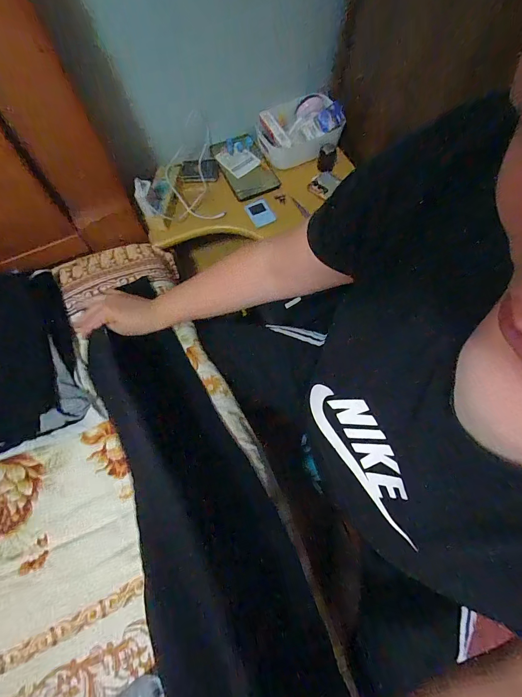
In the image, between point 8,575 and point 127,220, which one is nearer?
point 8,575

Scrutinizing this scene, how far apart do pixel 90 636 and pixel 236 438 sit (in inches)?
13.77

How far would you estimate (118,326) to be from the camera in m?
0.50

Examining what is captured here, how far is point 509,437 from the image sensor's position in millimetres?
210

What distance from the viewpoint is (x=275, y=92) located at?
81.3 centimetres

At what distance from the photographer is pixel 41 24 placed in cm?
44.7

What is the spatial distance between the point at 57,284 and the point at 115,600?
0.58m

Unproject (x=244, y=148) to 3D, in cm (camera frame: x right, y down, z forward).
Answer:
(-4.5, -52.9, 87.2)

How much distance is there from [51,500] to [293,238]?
1.894 ft

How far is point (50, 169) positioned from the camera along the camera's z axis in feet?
2.04

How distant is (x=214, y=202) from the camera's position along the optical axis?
2.621 feet

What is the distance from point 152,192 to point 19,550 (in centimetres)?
73.4

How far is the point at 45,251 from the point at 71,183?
5.73 inches

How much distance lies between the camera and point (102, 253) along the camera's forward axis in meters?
0.72

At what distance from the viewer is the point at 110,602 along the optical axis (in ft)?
1.62

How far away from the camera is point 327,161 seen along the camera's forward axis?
2.769 ft

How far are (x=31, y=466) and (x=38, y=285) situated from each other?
35.5 cm

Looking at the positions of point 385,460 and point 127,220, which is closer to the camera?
point 385,460

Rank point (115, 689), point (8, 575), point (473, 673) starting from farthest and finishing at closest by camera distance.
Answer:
1. point (8, 575)
2. point (115, 689)
3. point (473, 673)

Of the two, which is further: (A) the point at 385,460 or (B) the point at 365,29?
(B) the point at 365,29

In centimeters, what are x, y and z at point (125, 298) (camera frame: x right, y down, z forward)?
(-21.3, -7.9, 51.6)

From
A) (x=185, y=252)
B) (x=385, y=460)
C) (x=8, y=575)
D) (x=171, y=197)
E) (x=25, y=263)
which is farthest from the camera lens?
(x=185, y=252)

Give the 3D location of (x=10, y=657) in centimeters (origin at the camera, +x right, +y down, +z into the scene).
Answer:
(-36.2, 44.6, 47.5)
